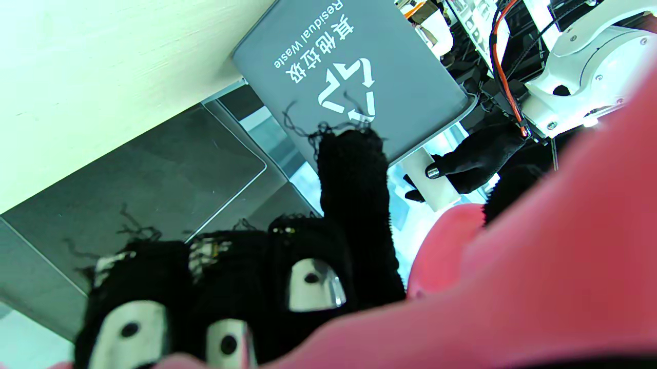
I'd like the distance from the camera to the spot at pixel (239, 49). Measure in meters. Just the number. 0.364
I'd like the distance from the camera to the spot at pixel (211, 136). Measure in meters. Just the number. 0.510
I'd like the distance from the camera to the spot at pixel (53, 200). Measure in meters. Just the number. 0.355
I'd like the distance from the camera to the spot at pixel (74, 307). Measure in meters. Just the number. 0.333
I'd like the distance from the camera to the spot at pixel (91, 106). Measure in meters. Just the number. 0.240
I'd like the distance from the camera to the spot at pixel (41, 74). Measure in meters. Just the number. 0.174
